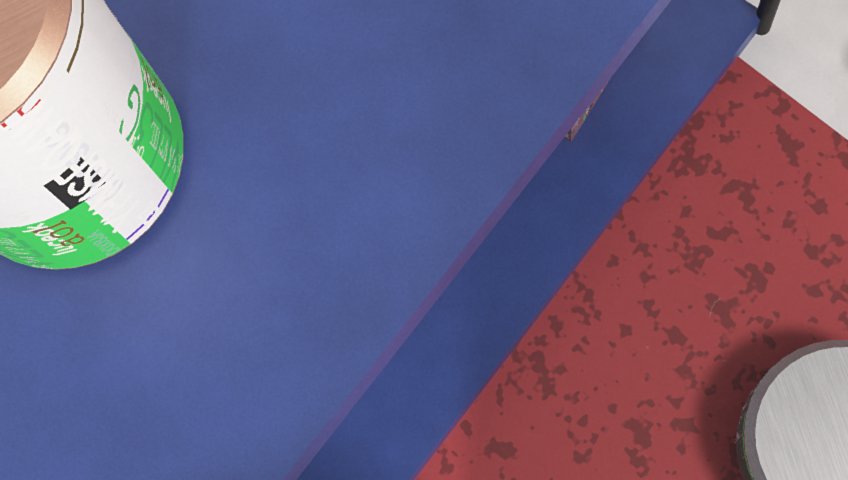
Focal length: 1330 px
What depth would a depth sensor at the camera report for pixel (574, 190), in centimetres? Approx. 61.1 cm.
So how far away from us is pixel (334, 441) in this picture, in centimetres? Approx. 58.8 cm.
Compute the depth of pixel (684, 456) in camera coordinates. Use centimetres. Approx. 58.4 cm.
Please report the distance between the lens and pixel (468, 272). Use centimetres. Approx. 60.4 cm.
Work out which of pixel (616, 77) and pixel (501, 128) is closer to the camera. Pixel (501, 128).
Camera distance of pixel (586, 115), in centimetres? Approx. 61.7 cm.
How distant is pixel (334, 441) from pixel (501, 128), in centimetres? Approx. 22.5 cm.
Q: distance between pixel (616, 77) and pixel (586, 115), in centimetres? Approx. 2.5 cm.
